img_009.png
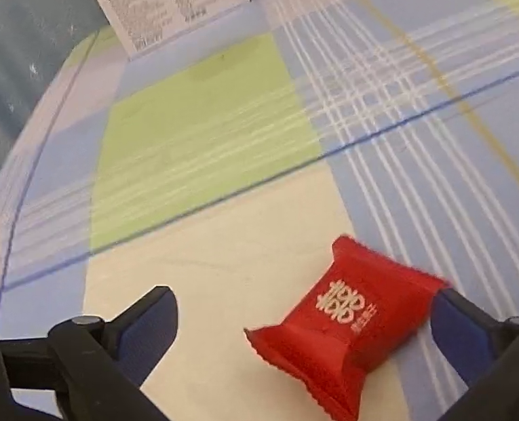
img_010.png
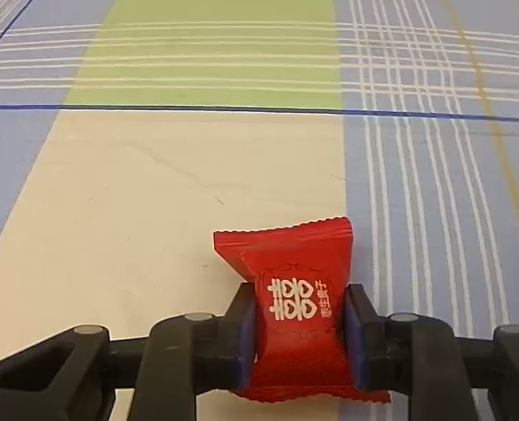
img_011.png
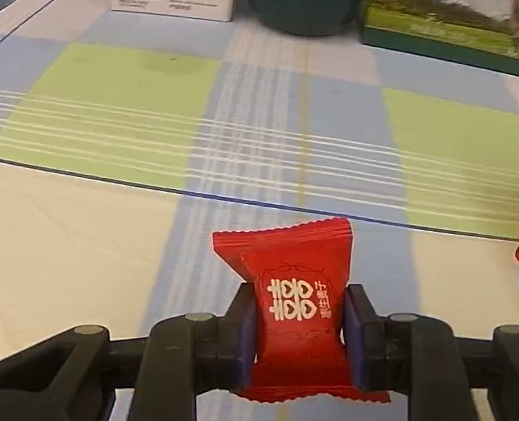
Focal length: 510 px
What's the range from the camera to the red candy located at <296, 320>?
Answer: Approximately 0.140 metres.
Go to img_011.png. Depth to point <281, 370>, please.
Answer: Approximately 0.135 metres.
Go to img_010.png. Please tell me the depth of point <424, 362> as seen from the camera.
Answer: Approximately 0.084 metres.
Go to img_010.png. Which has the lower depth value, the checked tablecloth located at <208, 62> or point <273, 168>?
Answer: Point <273, 168>.
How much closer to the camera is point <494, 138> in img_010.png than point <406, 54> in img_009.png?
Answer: 0.066 metres.
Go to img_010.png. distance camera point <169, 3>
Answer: Approximately 0.316 metres.
